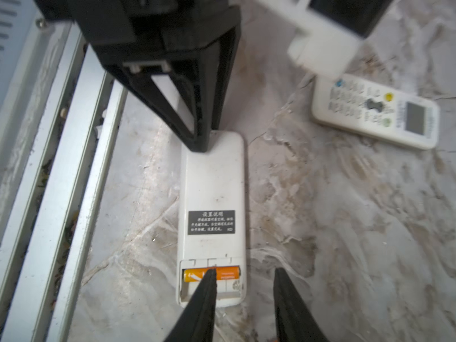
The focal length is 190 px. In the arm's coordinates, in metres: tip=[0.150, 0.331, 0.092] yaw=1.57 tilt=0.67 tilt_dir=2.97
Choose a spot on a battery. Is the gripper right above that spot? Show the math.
Battery: pixel (226, 273)
Going straight down, the gripper lands at: (233, 254)
Offset right in the picture ≈ -0.006 m
Offset up in the picture ≈ -0.014 m
Picture right, in the arm's axes = (cos(yaw), sin(yaw)) = (cos(1.57), sin(1.57)) = (0.001, 1.000)
Picture up, in the arm's axes = (-sin(yaw), cos(yaw)) = (-1.000, 0.001)
Move = offset right × picture right + offset up × picture up = -0.006 × (0.001, 1.000) + (-0.014) × (-1.000, 0.001) = (0.014, -0.006) m
Target = tip + move = (0.150, 0.331) + (0.014, -0.006) = (0.164, 0.325) m
Distance to move = √(0.014² + (-0.006)²) = 0.015 m
Lined up (within 0.02 m)? 0.015 < 0.02, so yes
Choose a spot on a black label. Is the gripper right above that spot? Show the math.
Black label: pixel (205, 222)
Going straight down, the gripper lands at: (233, 254)
Offset right in the picture ≈ -0.022 m
Offset up in the picture ≈ 0.022 m
Picture right, in the arm's axes = (cos(yaw), sin(yaw)) = (cos(1.57), sin(1.57)) = (0.001, 1.000)
Picture up, in the arm's axes = (-sin(yaw), cos(yaw)) = (-1.000, 0.001)
Move = offset right × picture right + offset up × picture up = -0.022 × (0.001, 1.000) + 0.022 × (-1.000, 0.001) = (-0.022, -0.022) m
Target = tip + move = (0.150, 0.331) + (-0.022, -0.022) = (0.128, 0.309) m
Distance to move = √((-0.022)² + (-0.022)²) = 0.031 m
Lined up (within 0.02 m)? 0.031 ≥ 0.02, so no
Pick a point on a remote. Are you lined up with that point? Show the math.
Remote: pixel (357, 105)
Going straight down, the gripper lands at: (233, 254)
Offset right in the picture ≈ 0.116 m
Offset up in the picture ≈ 0.122 m
Picture right, in the arm's axes = (cos(yaw), sin(yaw)) = (cos(1.57), sin(1.57)) = (0.001, 1.000)
Picture up, in the arm's axes = (-sin(yaw), cos(yaw)) = (-1.000, 0.001)
Move = offset right × picture right + offset up × picture up = 0.116 × (0.001, 1.000) + 0.122 × (-1.000, 0.001) = (-0.122, 0.116) m
Target = tip + move = (0.150, 0.331) + (-0.122, 0.116) = (0.028, 0.447) m
Distance to move = √((-0.122)² + 0.116²) = 0.168 m
Lined up (within 0.02 m)? 0.168 ≥ 0.02, so no
